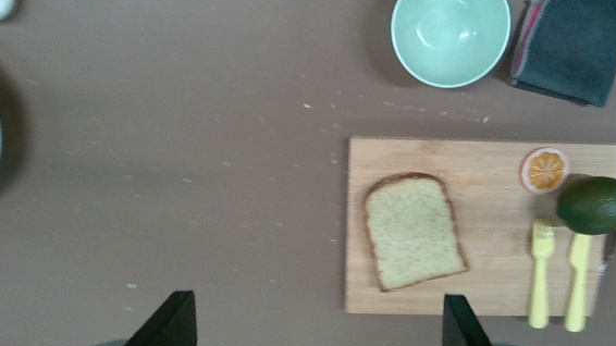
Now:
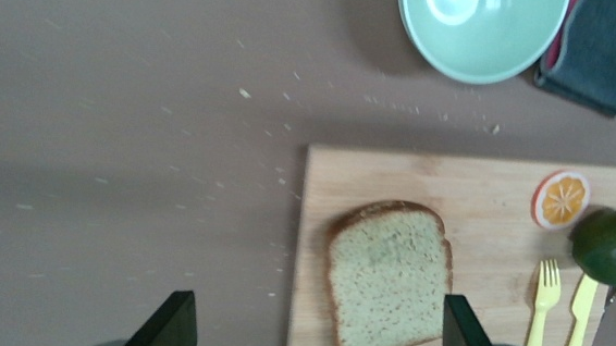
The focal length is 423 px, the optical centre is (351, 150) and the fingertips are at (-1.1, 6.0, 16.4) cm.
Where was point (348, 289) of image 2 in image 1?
[380, 233]
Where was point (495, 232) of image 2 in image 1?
[492, 195]
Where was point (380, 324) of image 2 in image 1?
[406, 260]
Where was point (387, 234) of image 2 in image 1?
[405, 195]
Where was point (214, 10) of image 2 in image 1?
[285, 56]
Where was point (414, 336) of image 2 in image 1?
[433, 271]
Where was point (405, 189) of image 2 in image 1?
[417, 164]
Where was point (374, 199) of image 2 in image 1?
[396, 171]
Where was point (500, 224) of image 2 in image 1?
[495, 189]
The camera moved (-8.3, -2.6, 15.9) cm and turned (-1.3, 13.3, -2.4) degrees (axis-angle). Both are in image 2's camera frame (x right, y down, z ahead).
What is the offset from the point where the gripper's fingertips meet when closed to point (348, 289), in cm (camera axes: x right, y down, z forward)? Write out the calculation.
Same point in image 1: (380, 233)
Lens distortion: small
Without the rotation = (380, 233) rotated by (1.3, -13.3, 2.4) degrees = (278, 223)
Disparity in x = 278 − 348 = -70 px
Pixels from centre = 278 − 351 = -73 px
Depth = (focal length × move right − pixels from centre × move ahead) / disparity = (423 × (-8.3) − (-73) × 15.9) / (-70) = (-3510.9 − (-1160.7)) / (-70) = -2350.2 / (-70) = 33.6 cm
Right of the camera = (x − centre x) × depth / focal length = (348 − 351) × 33.6 / 423 = -0.2 cm
Down from the camera = (y − centre y) × depth / focal length = (289 − 150) × 33.6 / 423 = 11.0 cm
From the fingertips = (right, down, depth) − fingertips = (-0.2, 11.0, 33.6) − (-1.1, 6.0, 16.4) = (0.9, 5.0, 17.2) cm
Is that point where the fingertips would close? no
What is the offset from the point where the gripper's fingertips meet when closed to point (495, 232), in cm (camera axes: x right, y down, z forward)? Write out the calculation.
Same point in image 1: (492, 195)
Lens distortion: small
Without the rotation = (492, 195) rotated by (1.3, -13.3, 2.4) degrees = (387, 187)
Disparity in x = 387 − 495 = -108 px
Pixels from centre = 387 − 351 = 36 px
Depth = (focal length × move right − pixels from centre × move ahead) / disparity = (423 × (-8.3) − 36 × 15.9) / (-108) = (-3510.9 − 572.4) / (-108) = -4083.3 / (-108) = 37.8 cm
Right of the camera = (x − centre x) × depth / focal length = (495 − 351) × 37.8 / 423 = 12.9 cm
Down from the camera = (y − centre y) × depth / focal length = (232 − 150) × 37.8 / 423 = 7.3 cm
From the fingertips = (right, down, depth) − fingertips = (12.9, 7.3, 37.8) − (-1.1, 6.0, 16.4) = (14.0, 1.3, 21.4) cm
Is that point where the fingertips would close? no
